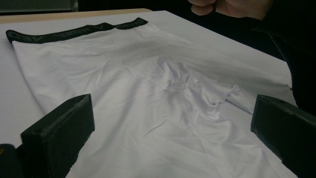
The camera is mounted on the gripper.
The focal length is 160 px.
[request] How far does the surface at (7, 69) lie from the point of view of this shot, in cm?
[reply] 21.0 centimetres
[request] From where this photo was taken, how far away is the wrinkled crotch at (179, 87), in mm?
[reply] 255 millimetres
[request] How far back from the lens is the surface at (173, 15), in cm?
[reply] 62.7 centimetres
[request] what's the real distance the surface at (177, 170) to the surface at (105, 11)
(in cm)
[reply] 56.8 centimetres
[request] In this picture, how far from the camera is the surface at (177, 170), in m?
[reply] 0.159 metres
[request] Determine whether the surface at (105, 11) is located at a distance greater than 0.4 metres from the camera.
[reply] Yes
